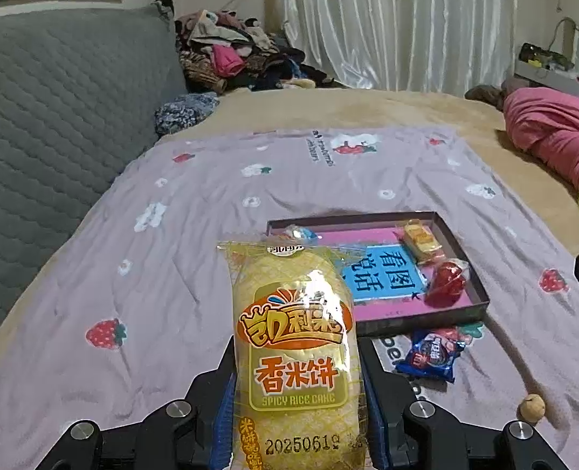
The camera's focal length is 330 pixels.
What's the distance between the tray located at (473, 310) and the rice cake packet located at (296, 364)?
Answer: about 38.8 cm
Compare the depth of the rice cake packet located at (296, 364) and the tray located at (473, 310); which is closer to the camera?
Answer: the rice cake packet
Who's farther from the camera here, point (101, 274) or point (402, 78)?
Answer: point (402, 78)
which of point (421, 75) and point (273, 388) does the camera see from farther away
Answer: point (421, 75)
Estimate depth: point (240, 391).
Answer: about 8.6 cm
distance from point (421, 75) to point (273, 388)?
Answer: about 294.1 cm
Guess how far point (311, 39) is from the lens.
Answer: about 220.9 cm
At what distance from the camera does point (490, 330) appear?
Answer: about 37.9 cm
